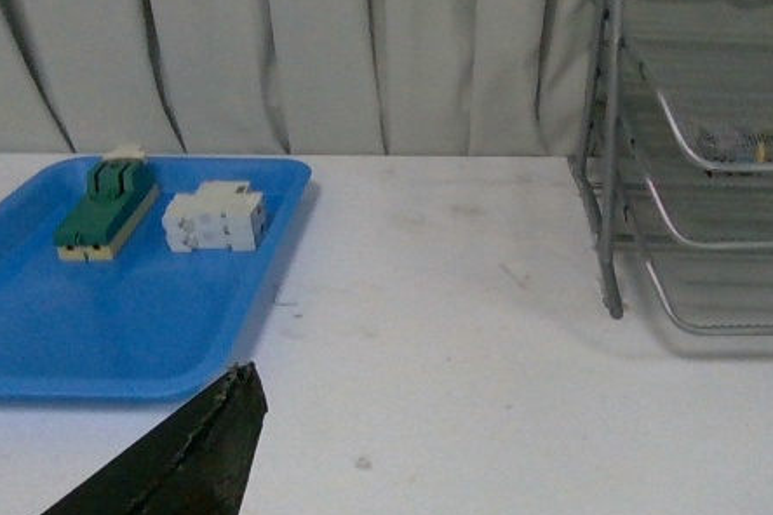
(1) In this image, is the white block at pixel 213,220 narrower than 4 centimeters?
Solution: No.
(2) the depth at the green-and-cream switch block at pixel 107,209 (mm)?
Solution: It's 608 millimeters away.
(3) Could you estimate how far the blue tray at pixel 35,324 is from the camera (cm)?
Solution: Around 52.5 centimeters.
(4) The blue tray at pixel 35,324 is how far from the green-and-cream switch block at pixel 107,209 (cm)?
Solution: I get 12.3 centimeters.
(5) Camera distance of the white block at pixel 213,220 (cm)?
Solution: Estimated at 59.1 centimeters.
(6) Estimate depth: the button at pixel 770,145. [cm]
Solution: That's 50.7 centimeters.
